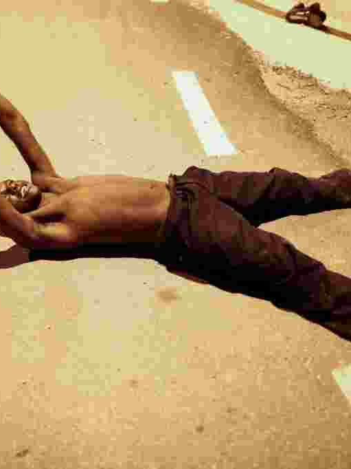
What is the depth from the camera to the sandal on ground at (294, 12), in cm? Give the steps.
Edges: (284, 15), (306, 15)
Physical span across the line of sight ≈ 20.5 cm
Span in the image = 306 − 284 = 22 px
Focal length ≈ 480 px
Distance from the camera = focal length × physical span / span in the image = 480 × 20.5 / 22 = 447.3 cm
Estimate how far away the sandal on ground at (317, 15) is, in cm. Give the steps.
Edges: (316, 1), (317, 28)
Physical span across the line of sight ≈ 24.6 cm
Span in the image = √((317 − 316)² + (28 − 1)²) = 27 px
Distance from the camera = focal length × physical span / span in the image = 480 × 24.6 / 27 = 437.3 cm
